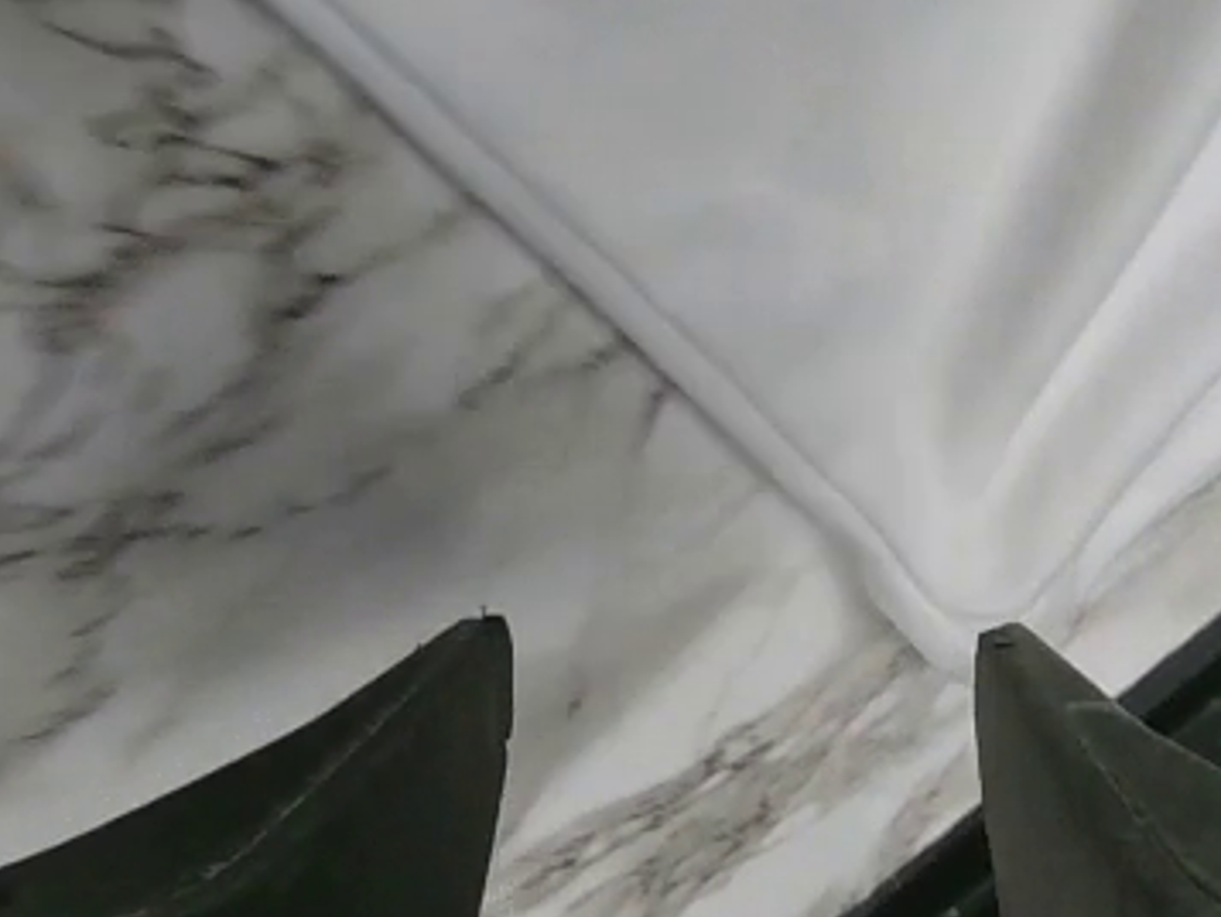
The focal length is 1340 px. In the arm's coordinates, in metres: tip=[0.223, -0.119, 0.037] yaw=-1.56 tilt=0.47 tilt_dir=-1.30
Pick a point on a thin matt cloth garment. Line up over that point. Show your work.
Thin matt cloth garment: pixel (996, 46)
Spot straight below the gripper: (649, 499)
Offset right in the image ~ 0.042 m
Offset up in the image ~ 0.053 m
Image right, in the arm's axes = (cos(yaw), sin(yaw)) = (cos(-1.56), sin(-1.56)) = (0.011, -1.000)
Image up, in the arm's axes = (-sin(yaw), cos(yaw)) = (1.000, 0.011)
Move = offset right * image right + offset up * image up = 0.042 * (0.011, -1.000) + 0.053 * (1.000, 0.011) = (0.053, -0.041) m
Target = tip + move = (0.223, -0.119) + (0.053, -0.041) = (0.276, -0.160) m
Distance to move = sqrt(0.053**2 + (-0.041)**2) = 0.067 m
Lined up to begin with (within 0.02 m)? 0.067 >= 0.02, so no
